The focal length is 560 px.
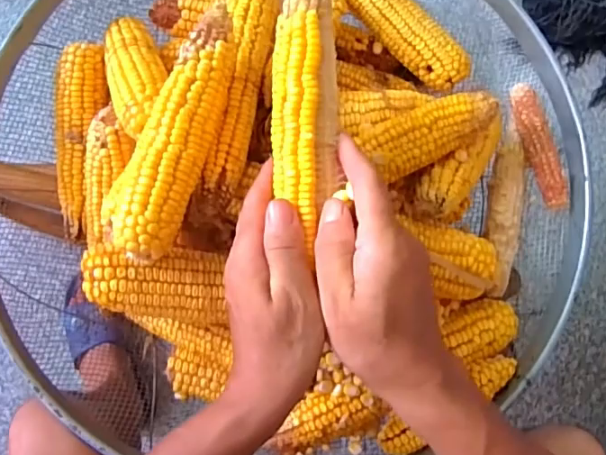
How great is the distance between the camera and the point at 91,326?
30.04 inches

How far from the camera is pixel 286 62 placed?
32.7cm

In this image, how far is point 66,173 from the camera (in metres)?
0.43

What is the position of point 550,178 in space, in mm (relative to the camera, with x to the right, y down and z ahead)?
(215, -41, 447)

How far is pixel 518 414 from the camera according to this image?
84.3 centimetres

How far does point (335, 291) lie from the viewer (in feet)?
1.00

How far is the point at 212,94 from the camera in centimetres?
35.0

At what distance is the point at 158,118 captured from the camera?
341mm

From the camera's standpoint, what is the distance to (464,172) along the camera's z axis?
0.42 metres

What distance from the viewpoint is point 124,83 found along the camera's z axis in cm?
37.9
